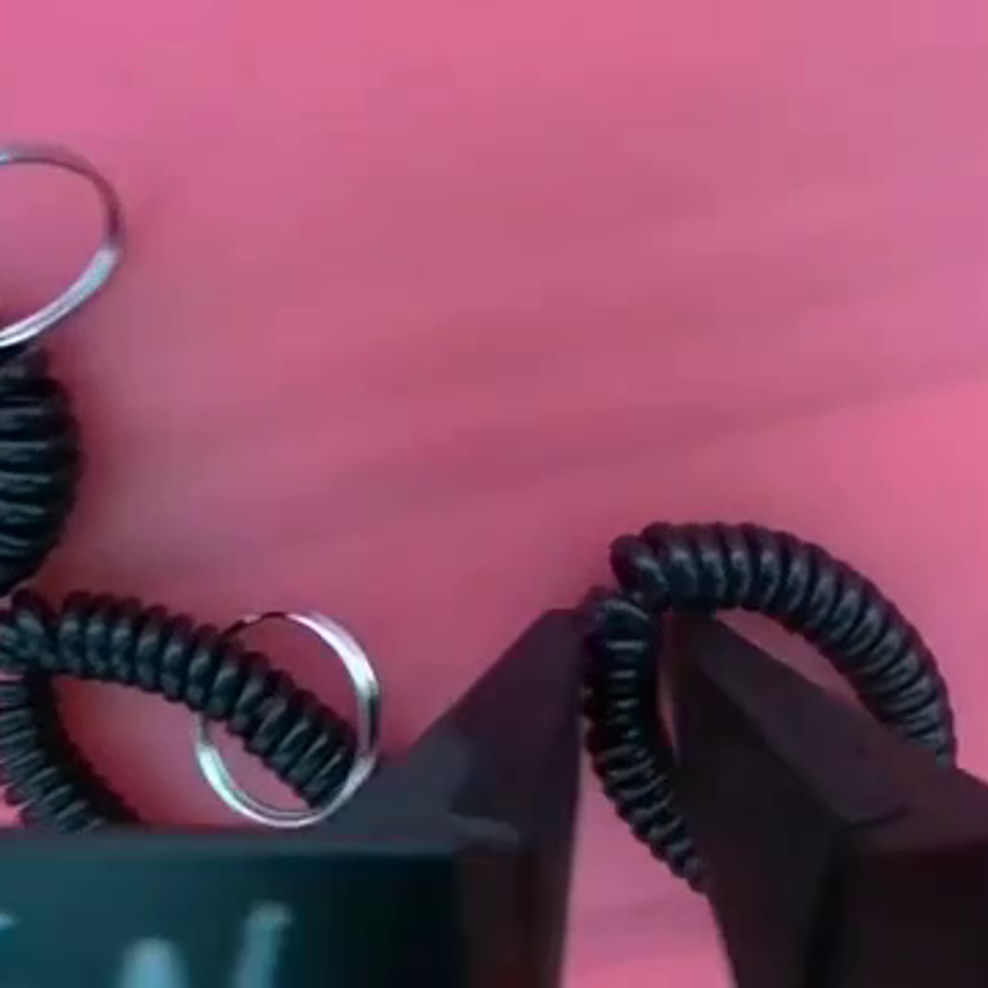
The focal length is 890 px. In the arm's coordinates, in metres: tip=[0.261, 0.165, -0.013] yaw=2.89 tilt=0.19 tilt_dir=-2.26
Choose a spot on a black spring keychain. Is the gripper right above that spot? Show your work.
Black spring keychain: at (789, 618)
Going straight down, the gripper lands at: (630, 657)
Gap right in the picture ~ 0.018 m
Gap up in the picture ~ 0.007 m
Picture right, in the arm's axes = (cos(yaw), sin(yaw)) = (cos(2.89), sin(2.89)) = (-0.969, 0.249)
Picture up, in the arm's axes = (-sin(yaw), cos(yaw)) = (-0.249, -0.969)
Move = gap right * picture right + gap up * picture up = 0.018 * (-0.969, 0.249) + 0.007 * (-0.249, -0.969) = (-0.019, -0.002) m
New position = tip + move = (0.261, 0.165) + (-0.019, -0.002) = (0.242, 0.163) m
Length of the move = sqrt((-0.019)**2 + (-0.002)**2) = 0.019 m
Lined up (within 0.02 m)? 0.019 < 0.02, so yes
